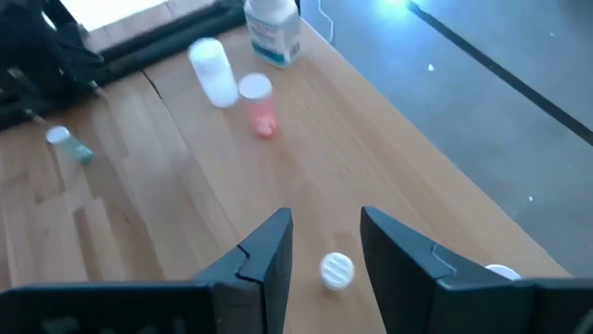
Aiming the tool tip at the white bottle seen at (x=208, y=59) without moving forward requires 96 millimeters to the left and 52 millimeters up.
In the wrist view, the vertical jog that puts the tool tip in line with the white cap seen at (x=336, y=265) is 53 millimeters down.
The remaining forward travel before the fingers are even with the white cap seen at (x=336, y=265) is 40 millimeters.
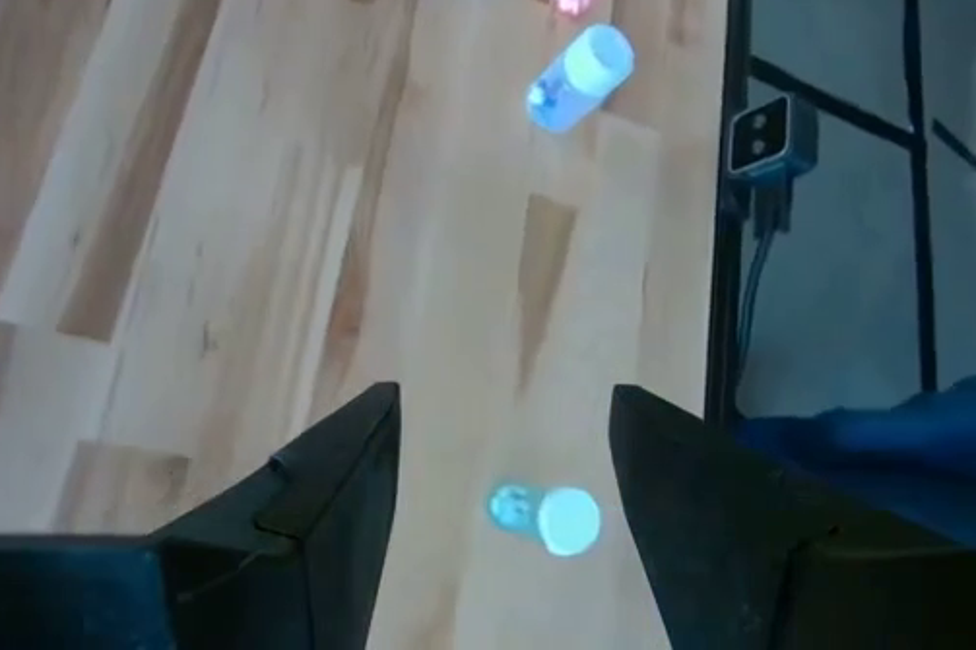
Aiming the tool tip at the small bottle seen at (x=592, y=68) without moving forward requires 55 millimeters to the right and 60 millimeters up.
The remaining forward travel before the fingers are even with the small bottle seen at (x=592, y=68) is 239 millimeters.
